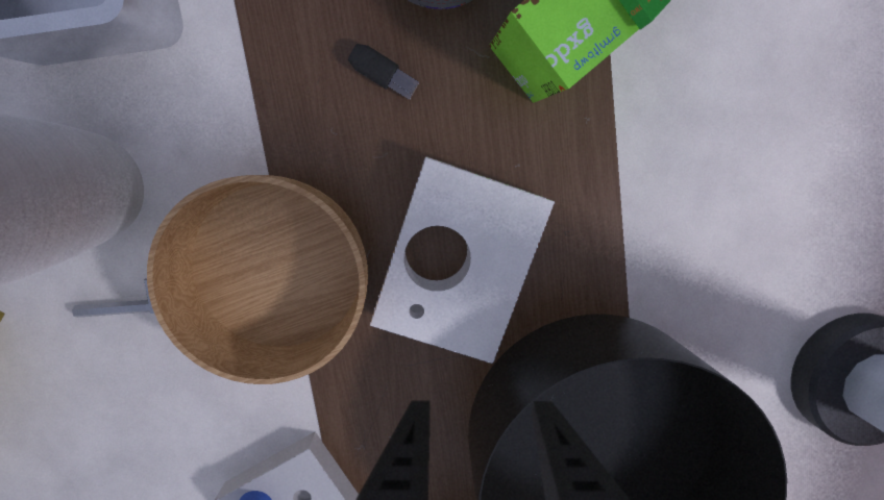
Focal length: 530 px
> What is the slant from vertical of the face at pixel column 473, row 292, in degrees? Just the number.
90
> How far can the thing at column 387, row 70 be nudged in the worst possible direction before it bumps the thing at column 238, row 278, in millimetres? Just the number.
73
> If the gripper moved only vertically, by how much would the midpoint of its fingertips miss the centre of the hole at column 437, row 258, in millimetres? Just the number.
8
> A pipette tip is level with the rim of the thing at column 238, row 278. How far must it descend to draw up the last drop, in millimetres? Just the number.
43
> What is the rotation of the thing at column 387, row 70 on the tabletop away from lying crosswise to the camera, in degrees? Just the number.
31
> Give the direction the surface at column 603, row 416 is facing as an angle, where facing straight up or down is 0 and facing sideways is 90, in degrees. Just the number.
0
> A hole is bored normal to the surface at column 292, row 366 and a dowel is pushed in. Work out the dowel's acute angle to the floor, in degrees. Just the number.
2
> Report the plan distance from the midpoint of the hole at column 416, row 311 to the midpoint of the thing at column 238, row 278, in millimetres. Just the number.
93
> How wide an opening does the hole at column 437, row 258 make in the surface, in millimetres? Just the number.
40
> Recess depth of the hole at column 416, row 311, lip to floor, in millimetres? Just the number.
12
